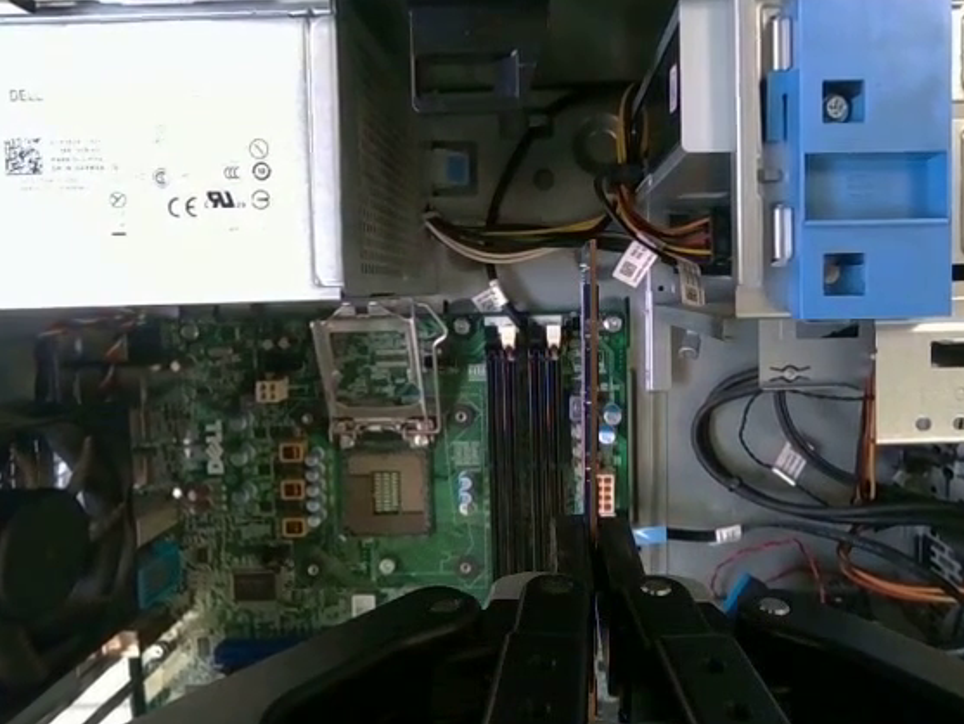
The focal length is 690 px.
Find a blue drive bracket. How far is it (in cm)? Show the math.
Pixel: (861, 101)
Opposite edges: (767, 155), (951, 155)
Apparent size = 951 - 767 = 184 px
True size ~ 4.4 cm
Depth = focal length * true size / apparent size = 690 * 4.4 / 184 = 16.5 cm
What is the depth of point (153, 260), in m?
0.18
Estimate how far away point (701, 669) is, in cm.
8.6
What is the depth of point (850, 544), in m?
0.33
